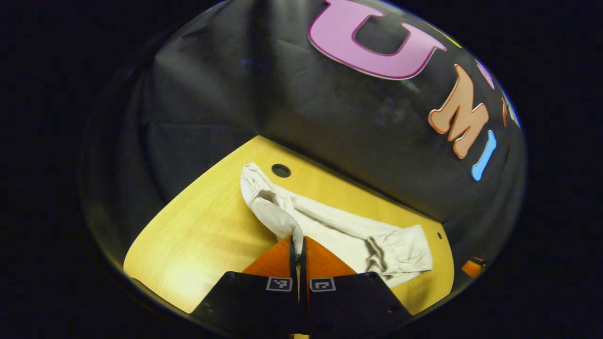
(1) What's the distance from my viewpoint to the surface at (207, 147)? Tell me briefly.
Solution: Looks like 39.4 centimetres.
(2) Checking: how far is the surface at (199, 123) from my camera right now? Tell me briefly.
Solution: It's 33.2 centimetres away.
(3) I'm wondering how far the surface at (348, 81) is from the surface at (225, 149). Tell me briefly.
Solution: Somewhere around 40.6 centimetres.
(4) I need the actual distance from the surface at (207, 147) to the surface at (341, 90), not the on-screen one. Tell me briefly.
Solution: That's roughly 41.5 centimetres.
(5) From the viewpoint of this shot, is the surface at (341, 90) under 40 centimetres away?
Solution: Yes.
(6) Find the distance between the surface at (348, 81) and the camera. Tell me briefly.
Solution: Roughly 26.1 centimetres from the viewpoint.
(7) depth of the surface at (225, 149)
Tell me briefly.
Solution: Somewhere near 42.7 centimetres.
(8) distance camera the surface at (269, 71)
Tell me briefly.
Solution: It's roughly 28.0 centimetres from the lens.
